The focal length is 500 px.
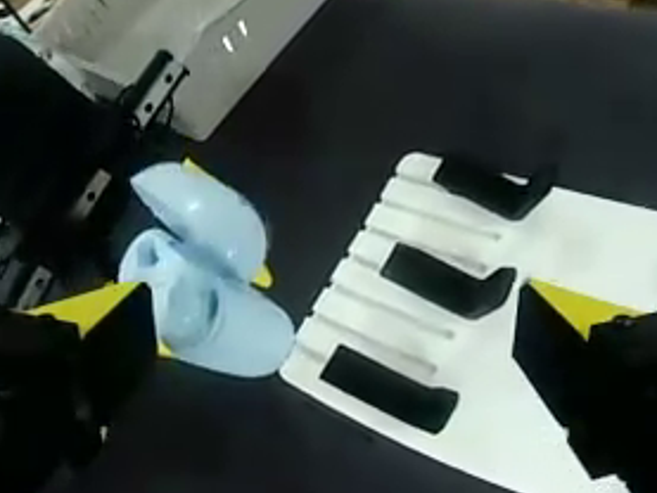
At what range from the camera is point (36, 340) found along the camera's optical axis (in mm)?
78

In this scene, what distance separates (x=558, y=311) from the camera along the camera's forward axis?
96 millimetres

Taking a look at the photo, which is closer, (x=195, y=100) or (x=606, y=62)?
(x=606, y=62)

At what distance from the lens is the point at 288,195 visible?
1.112ft

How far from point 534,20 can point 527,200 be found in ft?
0.606

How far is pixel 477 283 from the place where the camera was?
23.5 centimetres

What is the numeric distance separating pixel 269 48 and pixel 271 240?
7.51 inches

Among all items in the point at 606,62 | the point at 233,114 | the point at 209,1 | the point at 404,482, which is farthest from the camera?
the point at 209,1

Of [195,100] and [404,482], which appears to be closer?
[404,482]

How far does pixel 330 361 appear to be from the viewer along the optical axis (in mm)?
239

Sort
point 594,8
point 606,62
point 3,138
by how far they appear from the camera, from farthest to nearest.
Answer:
point 594,8, point 606,62, point 3,138

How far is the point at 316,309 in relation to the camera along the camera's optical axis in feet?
0.929

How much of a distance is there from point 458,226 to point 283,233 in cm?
11.2

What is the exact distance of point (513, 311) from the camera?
0.242 meters

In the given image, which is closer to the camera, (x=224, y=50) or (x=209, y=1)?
(x=224, y=50)

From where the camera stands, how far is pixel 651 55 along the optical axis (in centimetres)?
27.8

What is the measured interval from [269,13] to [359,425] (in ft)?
1.087

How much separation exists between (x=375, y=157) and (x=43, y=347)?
0.901 feet

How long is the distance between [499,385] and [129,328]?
0.597ft

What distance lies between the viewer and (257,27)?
1.276ft

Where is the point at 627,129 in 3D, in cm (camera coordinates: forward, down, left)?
(26.4, -6.3, -18.4)

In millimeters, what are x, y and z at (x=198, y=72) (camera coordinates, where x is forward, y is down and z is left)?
(360, -130, 102)

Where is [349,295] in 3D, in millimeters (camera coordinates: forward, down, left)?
(280, 27, -12)
